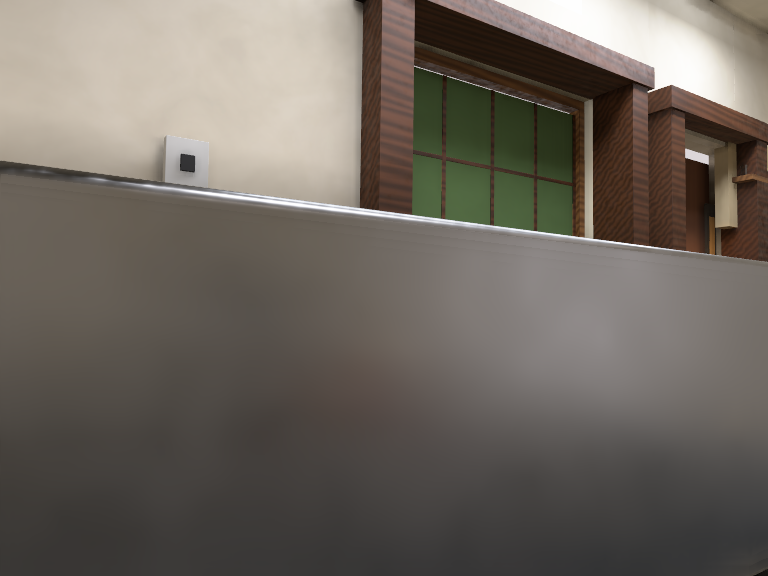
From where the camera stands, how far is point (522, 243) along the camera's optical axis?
1.311 feet

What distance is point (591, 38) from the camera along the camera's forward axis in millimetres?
3403

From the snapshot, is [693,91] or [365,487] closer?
[365,487]

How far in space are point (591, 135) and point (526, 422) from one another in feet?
11.768

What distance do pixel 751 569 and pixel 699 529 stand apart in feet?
0.354

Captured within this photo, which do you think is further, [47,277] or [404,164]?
[404,164]

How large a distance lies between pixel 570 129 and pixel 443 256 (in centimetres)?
356.5

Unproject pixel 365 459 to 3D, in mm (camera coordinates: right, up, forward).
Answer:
(-11, -98, 325)

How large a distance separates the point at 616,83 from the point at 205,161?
2.520 m

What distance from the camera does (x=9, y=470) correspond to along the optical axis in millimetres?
234

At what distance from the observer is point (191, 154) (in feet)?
6.688

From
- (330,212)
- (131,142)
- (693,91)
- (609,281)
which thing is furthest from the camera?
(693,91)

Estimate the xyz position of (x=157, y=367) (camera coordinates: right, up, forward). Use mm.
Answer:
(-106, -37, 266)

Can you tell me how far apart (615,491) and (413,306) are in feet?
0.796

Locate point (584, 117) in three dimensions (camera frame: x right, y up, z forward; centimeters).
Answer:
(128.1, 108.9, 362.4)

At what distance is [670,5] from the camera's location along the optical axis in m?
3.877

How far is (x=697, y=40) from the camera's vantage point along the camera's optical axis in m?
4.050

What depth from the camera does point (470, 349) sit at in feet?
1.216

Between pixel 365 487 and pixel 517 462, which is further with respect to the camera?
pixel 517 462

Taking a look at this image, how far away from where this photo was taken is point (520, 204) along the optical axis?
332.8cm

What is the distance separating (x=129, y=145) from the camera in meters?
1.993

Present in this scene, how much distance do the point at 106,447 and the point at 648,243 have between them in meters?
3.568

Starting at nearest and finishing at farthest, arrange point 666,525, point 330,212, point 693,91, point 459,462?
1. point 330,212
2. point 459,462
3. point 666,525
4. point 693,91
